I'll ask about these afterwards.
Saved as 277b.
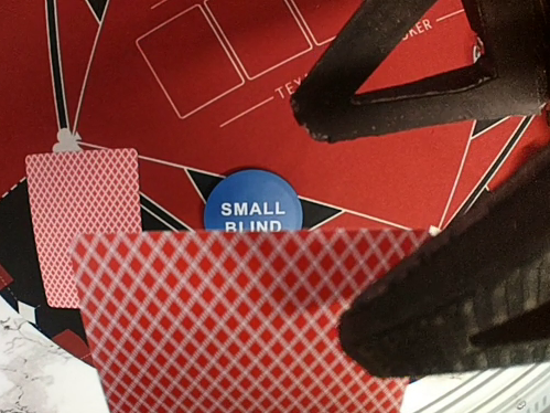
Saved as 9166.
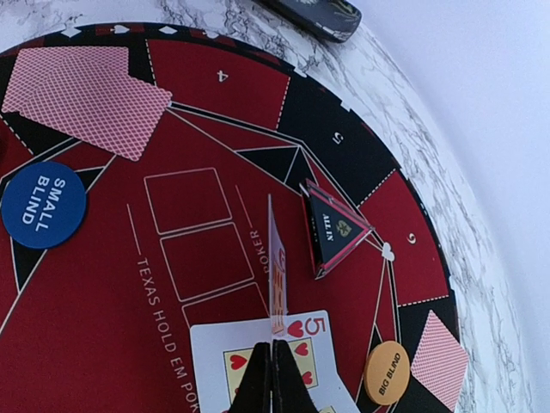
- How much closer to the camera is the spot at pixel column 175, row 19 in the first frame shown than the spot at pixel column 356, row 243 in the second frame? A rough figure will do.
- 0.05 meters
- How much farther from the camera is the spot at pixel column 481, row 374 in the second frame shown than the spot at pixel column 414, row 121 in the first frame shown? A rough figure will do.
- 0.14 meters
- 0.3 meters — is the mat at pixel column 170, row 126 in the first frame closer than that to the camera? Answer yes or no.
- yes
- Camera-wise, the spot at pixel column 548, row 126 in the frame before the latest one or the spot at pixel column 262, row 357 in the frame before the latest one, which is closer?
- the spot at pixel column 262, row 357 in the frame before the latest one
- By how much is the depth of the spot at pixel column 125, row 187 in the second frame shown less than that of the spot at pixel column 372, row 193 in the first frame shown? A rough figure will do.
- 0.04 meters
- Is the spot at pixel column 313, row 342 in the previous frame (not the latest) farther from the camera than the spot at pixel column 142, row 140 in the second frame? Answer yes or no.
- no
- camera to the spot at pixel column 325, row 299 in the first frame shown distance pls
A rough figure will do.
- 0.06 meters
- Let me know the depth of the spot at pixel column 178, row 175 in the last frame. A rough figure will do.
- 0.17 meters
